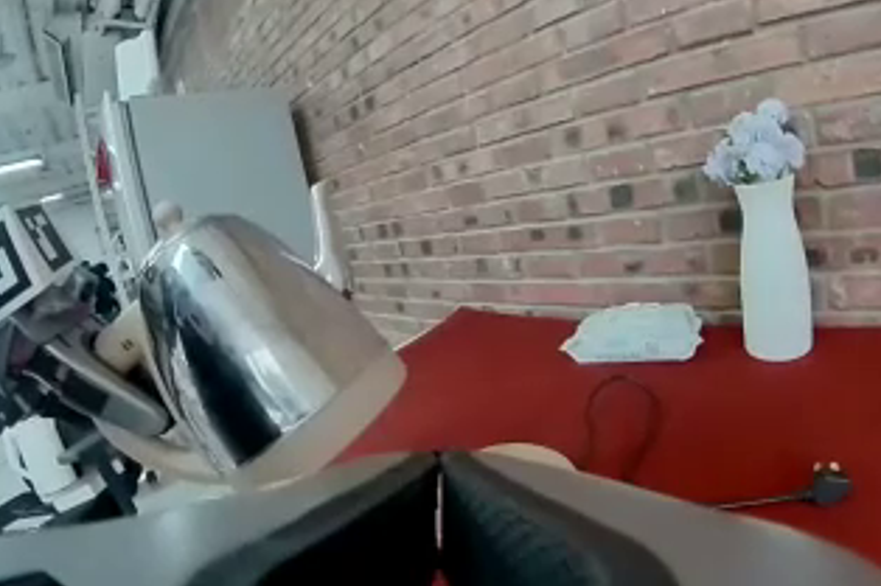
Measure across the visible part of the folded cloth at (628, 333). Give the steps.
True span ≈ 19.3 cm
Edge pixels: (573, 333), (700, 333)
Span in the image = 700 - 573 = 127 px
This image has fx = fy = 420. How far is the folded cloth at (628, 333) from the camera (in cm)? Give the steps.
Distance = focal length × true span / span in the image = 420 × 19.3 / 127 = 63.8 cm
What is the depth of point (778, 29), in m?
0.455
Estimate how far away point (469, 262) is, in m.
1.009
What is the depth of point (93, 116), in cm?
189.0
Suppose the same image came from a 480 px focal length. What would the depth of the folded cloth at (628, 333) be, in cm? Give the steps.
Distance = focal length × true span / span in the image = 480 × 19.3 / 127 = 72.9 cm
